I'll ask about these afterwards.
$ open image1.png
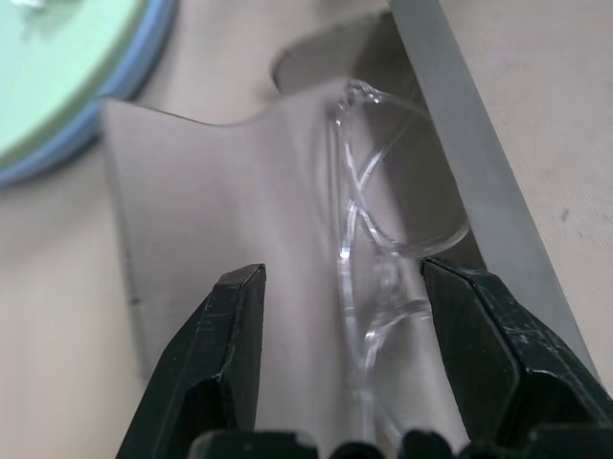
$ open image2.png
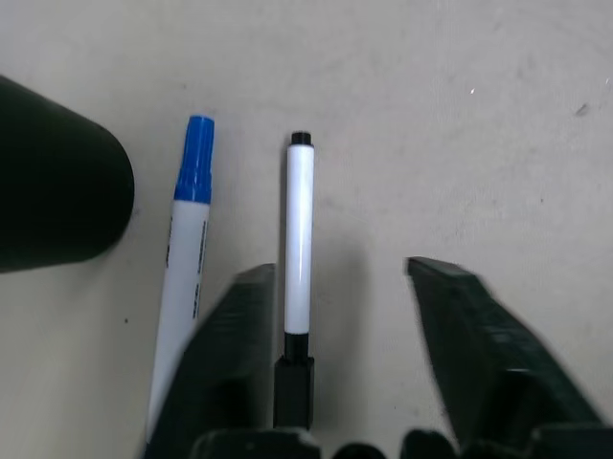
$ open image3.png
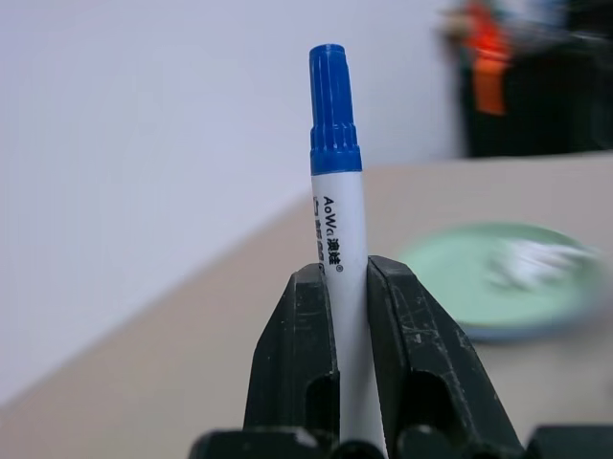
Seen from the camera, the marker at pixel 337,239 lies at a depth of 9.3 centimeters.
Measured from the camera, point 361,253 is 9.4 centimeters away.
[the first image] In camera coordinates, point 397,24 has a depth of 11.0 centimeters.
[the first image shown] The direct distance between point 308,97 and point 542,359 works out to 11.7 centimeters.
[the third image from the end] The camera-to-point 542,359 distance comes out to 6.2 centimeters.
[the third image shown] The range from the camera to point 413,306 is 7.2 centimeters.
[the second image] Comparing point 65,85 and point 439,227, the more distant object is point 65,85.
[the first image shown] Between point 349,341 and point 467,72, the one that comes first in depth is point 467,72.
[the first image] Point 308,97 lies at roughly 14.5 centimeters from the camera.
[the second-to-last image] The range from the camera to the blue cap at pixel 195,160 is 12.7 centimeters.
